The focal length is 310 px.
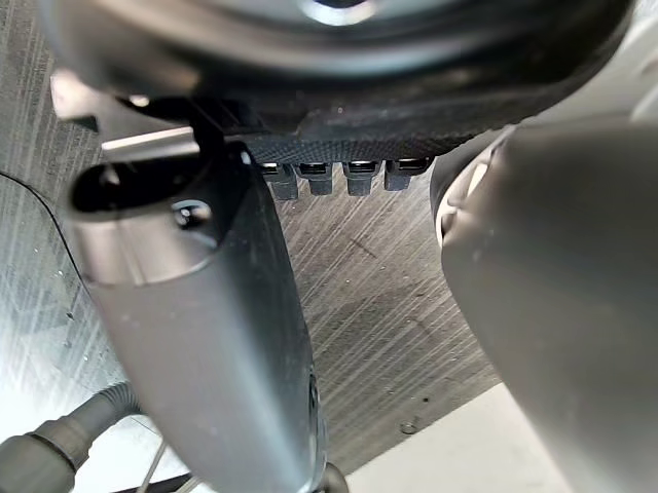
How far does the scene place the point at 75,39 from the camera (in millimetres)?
43

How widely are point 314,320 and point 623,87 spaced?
708 mm

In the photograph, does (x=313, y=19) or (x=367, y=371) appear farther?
(x=367, y=371)

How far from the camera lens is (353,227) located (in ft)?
2.202

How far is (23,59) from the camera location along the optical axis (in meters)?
0.641

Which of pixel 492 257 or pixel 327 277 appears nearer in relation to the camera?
pixel 492 257

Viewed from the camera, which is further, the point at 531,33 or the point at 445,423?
the point at 445,423

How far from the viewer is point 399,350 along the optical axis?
0.782m

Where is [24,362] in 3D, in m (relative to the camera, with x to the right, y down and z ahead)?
(-1.039, 0.377, 1.039)

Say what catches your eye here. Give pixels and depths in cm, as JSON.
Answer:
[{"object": "grey floor", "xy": [380, 299], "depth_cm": 73.3}]

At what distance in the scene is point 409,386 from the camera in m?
0.822

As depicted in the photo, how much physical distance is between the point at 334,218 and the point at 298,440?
0.603 metres

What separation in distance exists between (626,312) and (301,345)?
0.134 meters

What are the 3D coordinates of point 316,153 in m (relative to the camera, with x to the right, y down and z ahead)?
(-0.005, -0.027, 0.087)

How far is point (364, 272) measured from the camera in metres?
0.711

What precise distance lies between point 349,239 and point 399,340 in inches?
11.43

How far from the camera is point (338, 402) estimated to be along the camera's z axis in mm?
890

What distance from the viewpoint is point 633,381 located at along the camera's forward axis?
4.74 inches
